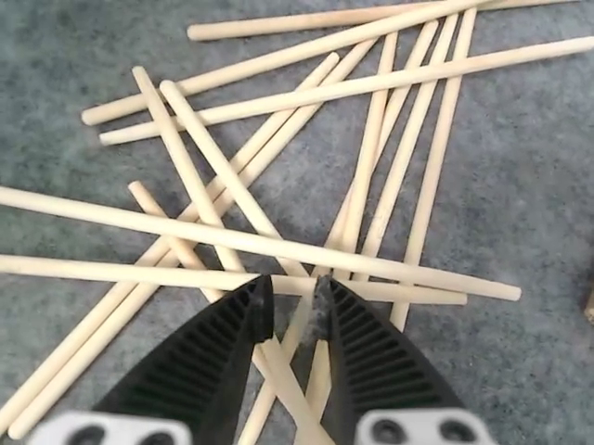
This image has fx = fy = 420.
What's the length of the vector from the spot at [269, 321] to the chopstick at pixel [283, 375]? 1.0 inches
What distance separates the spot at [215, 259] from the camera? 6.0 inches
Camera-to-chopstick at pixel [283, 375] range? 5.4 inches
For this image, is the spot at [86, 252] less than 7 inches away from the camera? yes
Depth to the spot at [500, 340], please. 6.1 inches
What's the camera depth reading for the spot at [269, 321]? 4.9 inches
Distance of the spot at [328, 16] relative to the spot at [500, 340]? 5.7 inches
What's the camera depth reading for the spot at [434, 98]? 6.7 inches
